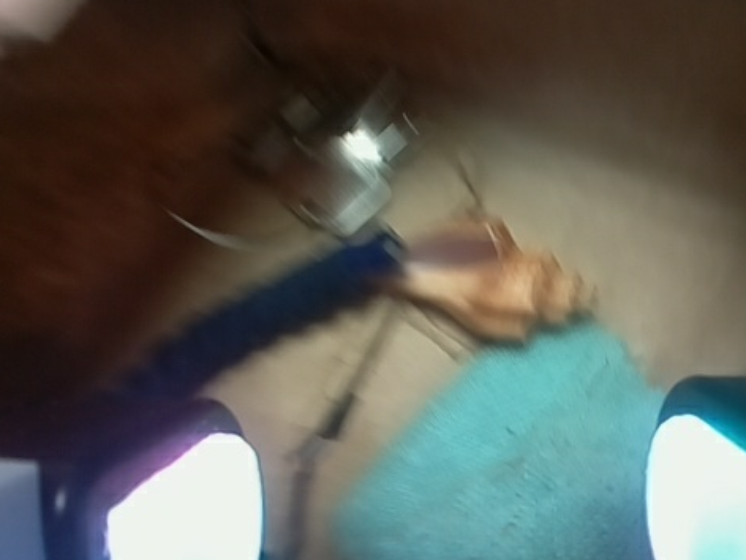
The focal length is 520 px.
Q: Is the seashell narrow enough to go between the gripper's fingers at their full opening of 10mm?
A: nope
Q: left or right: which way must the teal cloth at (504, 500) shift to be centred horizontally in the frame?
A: left
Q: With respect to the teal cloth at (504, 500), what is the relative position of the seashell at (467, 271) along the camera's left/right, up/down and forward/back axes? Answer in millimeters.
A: left by 7; up by 52; forward by 31
